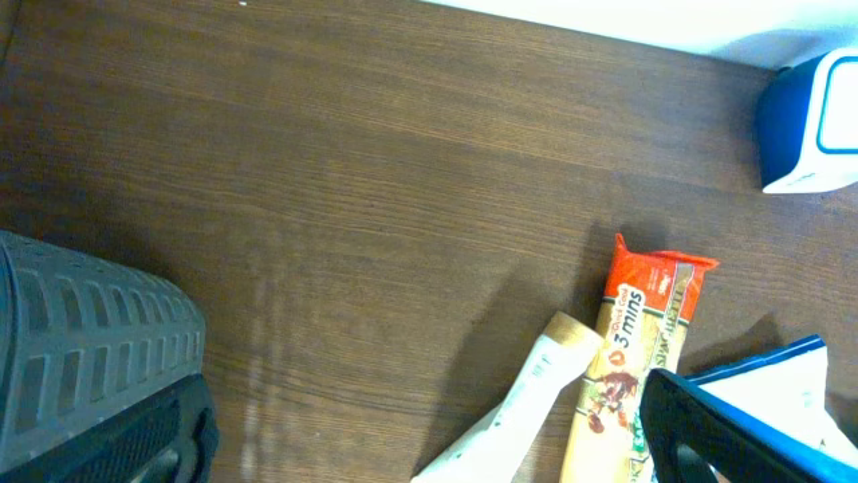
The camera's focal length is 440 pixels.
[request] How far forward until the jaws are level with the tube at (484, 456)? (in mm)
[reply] 186 millimeters
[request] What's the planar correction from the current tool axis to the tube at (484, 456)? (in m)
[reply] right by 0.047 meters, then down by 0.261 meters
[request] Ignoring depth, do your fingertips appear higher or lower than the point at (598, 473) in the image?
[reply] higher
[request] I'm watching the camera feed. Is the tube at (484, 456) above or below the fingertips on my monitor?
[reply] below
